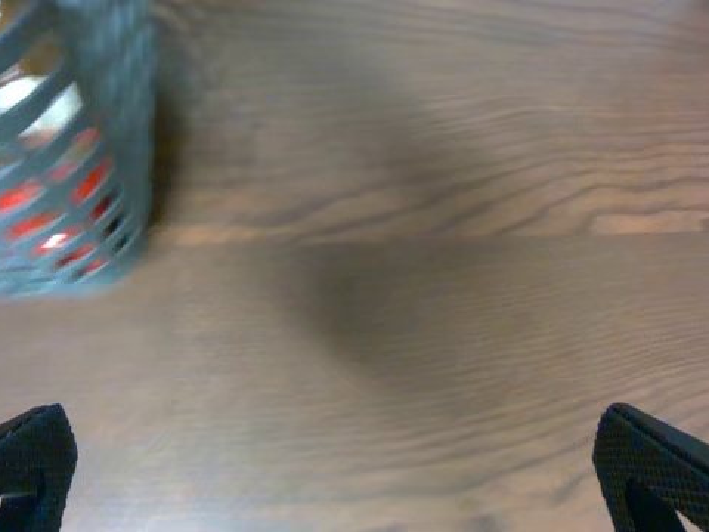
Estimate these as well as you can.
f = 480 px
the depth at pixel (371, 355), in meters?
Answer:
approximately 0.314 meters
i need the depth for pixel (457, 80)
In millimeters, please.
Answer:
approximately 410 millimeters
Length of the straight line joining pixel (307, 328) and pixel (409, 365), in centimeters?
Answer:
approximately 7.1 centimeters
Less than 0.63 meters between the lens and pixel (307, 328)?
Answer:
yes
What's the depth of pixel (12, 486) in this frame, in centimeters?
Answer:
approximately 7.7 centimeters
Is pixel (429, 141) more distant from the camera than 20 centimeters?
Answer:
yes
